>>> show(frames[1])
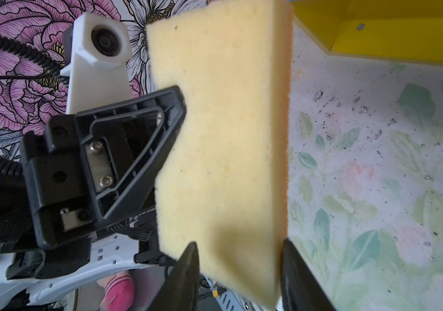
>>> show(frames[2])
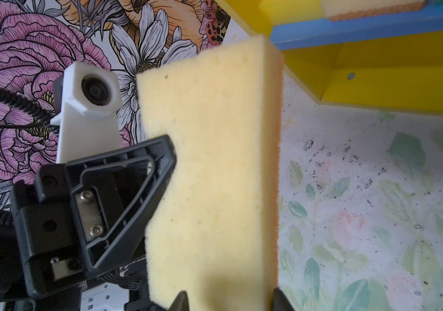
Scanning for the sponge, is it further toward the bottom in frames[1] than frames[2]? no
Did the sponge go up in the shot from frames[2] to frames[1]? yes
